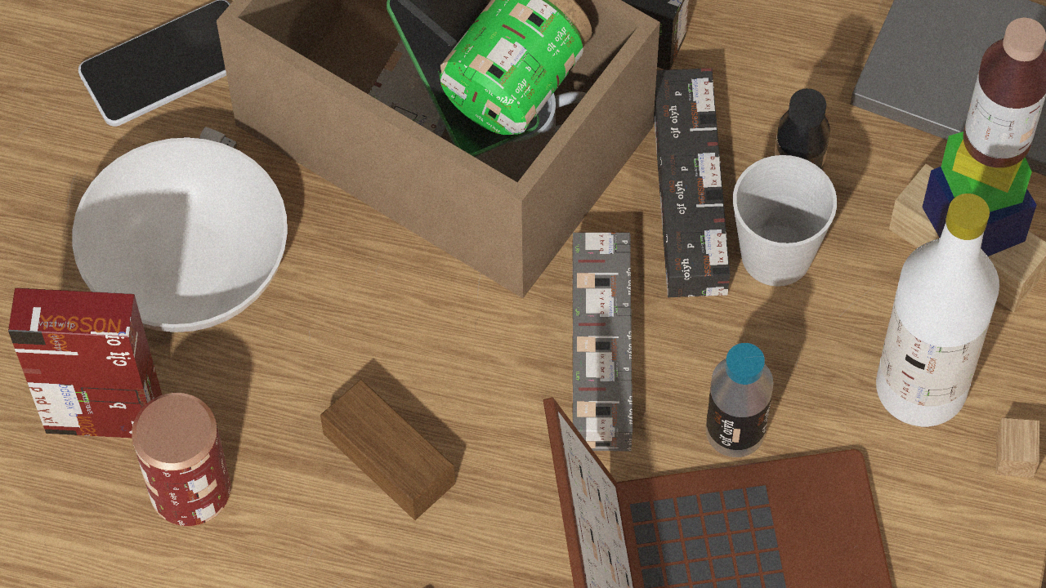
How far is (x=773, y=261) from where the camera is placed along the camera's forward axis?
2.419 meters

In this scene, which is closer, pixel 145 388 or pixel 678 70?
pixel 145 388

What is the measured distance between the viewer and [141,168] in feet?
8.152

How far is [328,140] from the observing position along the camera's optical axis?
2.452 meters

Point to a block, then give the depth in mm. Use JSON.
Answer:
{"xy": [388, 449], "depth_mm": 2363}

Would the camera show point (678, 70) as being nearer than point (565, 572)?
No

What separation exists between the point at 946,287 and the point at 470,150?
16.83 inches

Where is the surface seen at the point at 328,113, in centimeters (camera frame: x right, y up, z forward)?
(-15.9, 14.8, 240.7)

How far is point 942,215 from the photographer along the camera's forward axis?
7.894ft

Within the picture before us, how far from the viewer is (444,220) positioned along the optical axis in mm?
2439

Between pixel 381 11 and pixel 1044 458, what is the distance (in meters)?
0.698

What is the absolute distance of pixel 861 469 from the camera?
238.4cm

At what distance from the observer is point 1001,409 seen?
7.943 feet

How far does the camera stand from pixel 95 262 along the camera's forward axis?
2455 millimetres

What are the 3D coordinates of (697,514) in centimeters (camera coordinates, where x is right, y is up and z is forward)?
(14.0, -17.7, 236.8)

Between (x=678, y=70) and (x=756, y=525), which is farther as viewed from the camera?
(x=678, y=70)

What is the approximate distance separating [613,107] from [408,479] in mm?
347

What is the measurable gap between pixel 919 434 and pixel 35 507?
0.723 m
